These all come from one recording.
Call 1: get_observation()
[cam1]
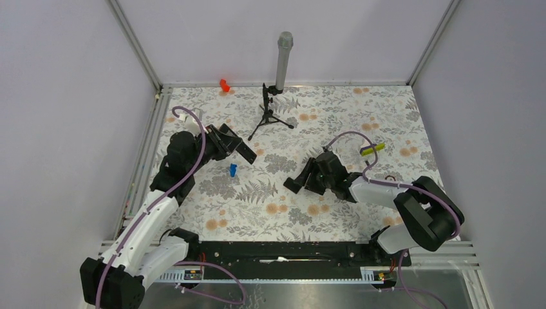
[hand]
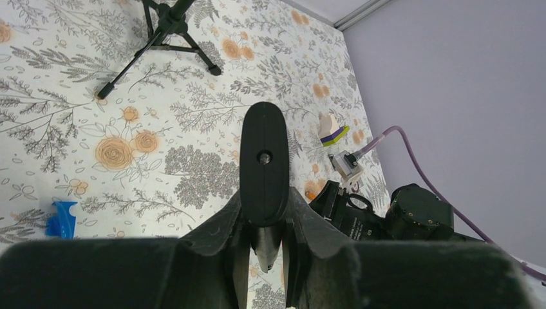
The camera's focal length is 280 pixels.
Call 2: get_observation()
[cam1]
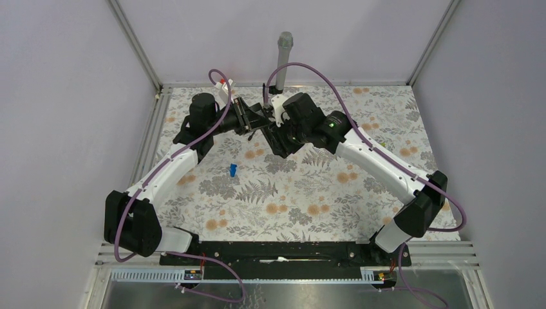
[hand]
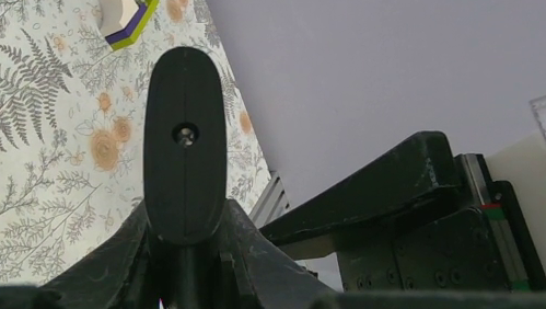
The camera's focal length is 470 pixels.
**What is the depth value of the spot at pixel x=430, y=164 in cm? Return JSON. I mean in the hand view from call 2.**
{"value_cm": 16.6}

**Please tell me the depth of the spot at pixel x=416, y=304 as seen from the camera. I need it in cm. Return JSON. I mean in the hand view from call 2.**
{"value_cm": 3.5}

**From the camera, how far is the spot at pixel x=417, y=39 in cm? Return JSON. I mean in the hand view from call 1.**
{"value_cm": 77.4}

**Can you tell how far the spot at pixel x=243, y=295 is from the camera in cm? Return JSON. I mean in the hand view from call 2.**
{"value_cm": 7.3}

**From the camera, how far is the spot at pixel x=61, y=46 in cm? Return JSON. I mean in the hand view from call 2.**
{"value_cm": 46.0}

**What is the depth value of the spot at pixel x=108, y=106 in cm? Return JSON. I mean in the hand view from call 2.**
{"value_cm": 51.1}

